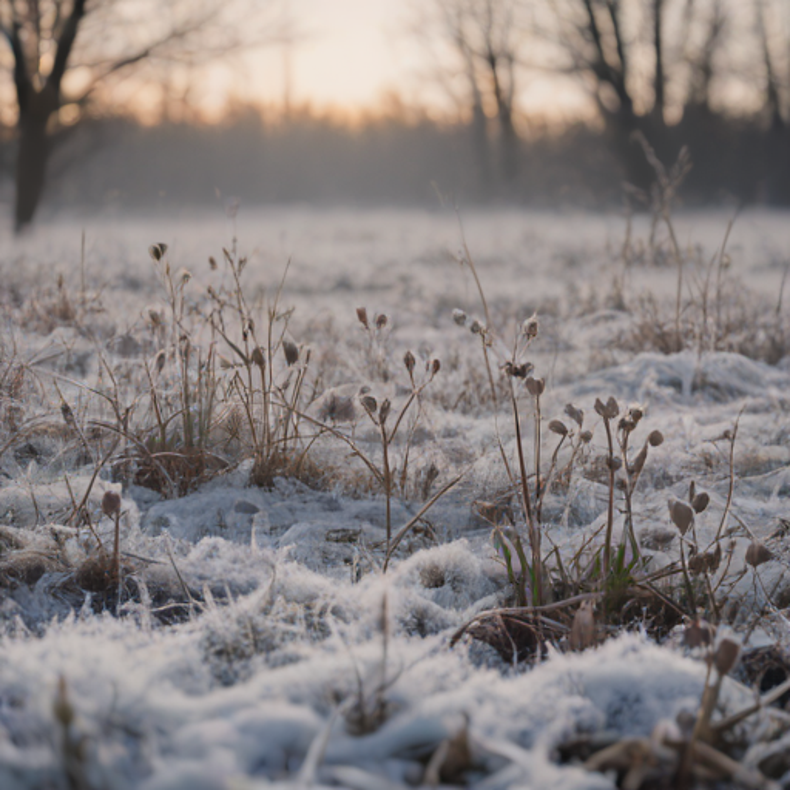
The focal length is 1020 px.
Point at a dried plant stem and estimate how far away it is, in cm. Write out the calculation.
Location: (528, 513)
Endpoints: (511, 380), (539, 604)
Apparent size = sqrt((539 - 511)**2 + (604 - 380)**2) = 226 px
Real size ~ 13.4 cm
Depth = focal length * real size / apparent size = 1020 * 13.4 / 226 = 60.5 cm
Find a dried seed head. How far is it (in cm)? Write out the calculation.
Location: (62, 705)
Endpoints: (60, 676), (65, 729)
Apparent size = sqrt((65 - 60)**2 + (729 - 676)**2) = 53 px
Real size ~ 2.2 cm
Depth = focal length * real size / apparent size = 1020 * 2.2 / 53 = 42.3 cm
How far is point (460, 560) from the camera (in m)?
0.689
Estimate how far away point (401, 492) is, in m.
0.799
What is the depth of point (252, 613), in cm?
58.9
